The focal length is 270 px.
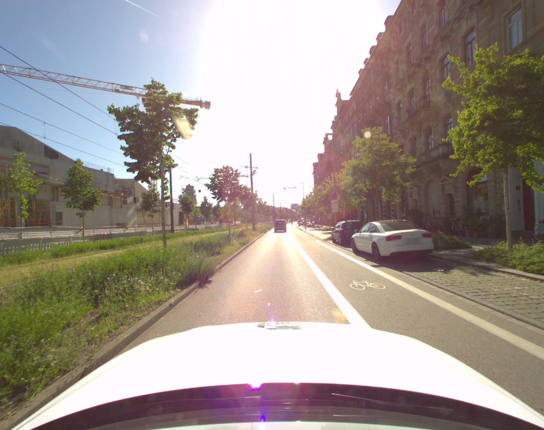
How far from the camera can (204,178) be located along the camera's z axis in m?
33.1

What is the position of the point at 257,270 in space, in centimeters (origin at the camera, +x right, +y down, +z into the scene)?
(-43, 170, 836)

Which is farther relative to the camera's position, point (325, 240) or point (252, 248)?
point (325, 240)

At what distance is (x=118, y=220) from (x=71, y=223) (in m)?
9.79

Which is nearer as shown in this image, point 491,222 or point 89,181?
point 491,222

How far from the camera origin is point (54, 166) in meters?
37.2

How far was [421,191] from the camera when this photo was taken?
2110cm

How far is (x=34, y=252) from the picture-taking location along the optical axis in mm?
12849

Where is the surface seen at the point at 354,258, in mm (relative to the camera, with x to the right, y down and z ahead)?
(3278, 1710, 10500)

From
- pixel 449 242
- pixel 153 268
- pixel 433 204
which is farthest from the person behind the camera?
pixel 433 204

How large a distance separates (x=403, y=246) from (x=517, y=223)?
8692 mm

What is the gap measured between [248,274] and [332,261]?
3.59 m

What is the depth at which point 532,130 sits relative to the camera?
21.6 feet

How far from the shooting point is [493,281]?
5.86 meters

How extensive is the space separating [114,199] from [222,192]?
3973 cm

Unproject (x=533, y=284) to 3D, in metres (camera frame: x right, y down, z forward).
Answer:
(5.34, 1.40, 5.37)

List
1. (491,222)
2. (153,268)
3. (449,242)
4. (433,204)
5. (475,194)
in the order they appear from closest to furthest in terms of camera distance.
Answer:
1. (153,268)
2. (449,242)
3. (491,222)
4. (475,194)
5. (433,204)

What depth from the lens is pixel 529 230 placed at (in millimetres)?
11895

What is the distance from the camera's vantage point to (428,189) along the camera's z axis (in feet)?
68.0

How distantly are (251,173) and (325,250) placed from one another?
826 inches

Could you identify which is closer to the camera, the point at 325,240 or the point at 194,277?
the point at 194,277

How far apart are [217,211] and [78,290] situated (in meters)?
54.4

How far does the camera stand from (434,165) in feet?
60.3
